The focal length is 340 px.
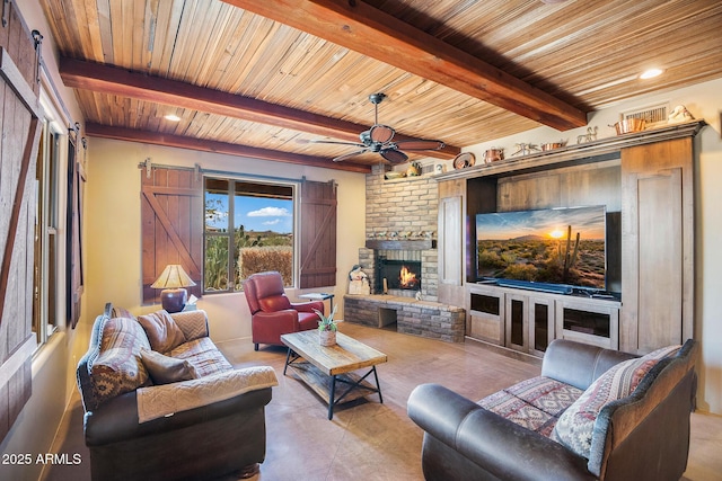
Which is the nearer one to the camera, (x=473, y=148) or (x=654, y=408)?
(x=654, y=408)

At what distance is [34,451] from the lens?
192cm

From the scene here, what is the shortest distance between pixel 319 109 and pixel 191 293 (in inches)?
121

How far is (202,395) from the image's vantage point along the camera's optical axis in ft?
6.25

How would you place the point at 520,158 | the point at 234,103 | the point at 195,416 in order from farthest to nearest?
the point at 520,158, the point at 234,103, the point at 195,416

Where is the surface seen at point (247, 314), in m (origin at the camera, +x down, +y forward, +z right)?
(1.13, 5.18, -1.72)

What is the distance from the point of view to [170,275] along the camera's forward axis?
4008 mm

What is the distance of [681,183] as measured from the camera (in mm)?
2941

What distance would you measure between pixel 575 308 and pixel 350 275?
3.54m

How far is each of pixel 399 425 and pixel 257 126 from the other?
3526mm

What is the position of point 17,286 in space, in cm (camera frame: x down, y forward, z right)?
(20, 150, -150)

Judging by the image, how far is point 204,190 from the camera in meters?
4.99

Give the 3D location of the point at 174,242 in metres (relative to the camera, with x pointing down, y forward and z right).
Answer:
(0.03, 4.65, -2.54)

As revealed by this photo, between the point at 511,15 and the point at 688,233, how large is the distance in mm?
2439

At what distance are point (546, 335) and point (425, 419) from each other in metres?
2.79

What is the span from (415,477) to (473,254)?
3.31 metres

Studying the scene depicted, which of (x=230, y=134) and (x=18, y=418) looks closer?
(x=18, y=418)

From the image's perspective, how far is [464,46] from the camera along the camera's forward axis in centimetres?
241

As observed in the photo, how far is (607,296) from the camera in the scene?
350 cm

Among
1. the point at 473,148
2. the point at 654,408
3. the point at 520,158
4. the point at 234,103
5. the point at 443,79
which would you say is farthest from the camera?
the point at 473,148

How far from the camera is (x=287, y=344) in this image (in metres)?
3.46

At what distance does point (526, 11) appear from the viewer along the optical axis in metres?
2.02

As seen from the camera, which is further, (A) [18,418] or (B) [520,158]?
(B) [520,158]
